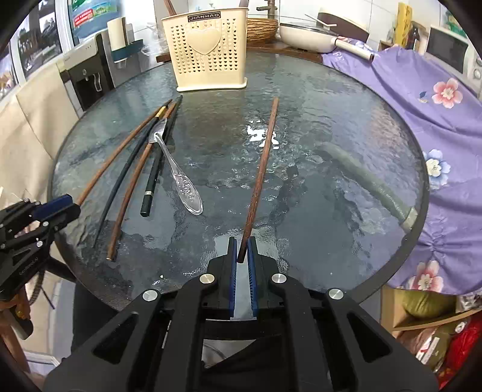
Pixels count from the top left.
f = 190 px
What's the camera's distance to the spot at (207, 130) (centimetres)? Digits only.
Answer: 21.9
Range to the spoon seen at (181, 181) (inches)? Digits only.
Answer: 6.7
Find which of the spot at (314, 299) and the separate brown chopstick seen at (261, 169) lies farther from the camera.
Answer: separate brown chopstick seen at (261, 169)
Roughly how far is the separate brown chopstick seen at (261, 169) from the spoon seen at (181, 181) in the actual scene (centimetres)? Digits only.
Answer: 7.7
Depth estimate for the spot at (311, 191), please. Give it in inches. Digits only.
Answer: 6.3
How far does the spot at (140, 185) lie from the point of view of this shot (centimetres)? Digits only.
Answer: 16.9
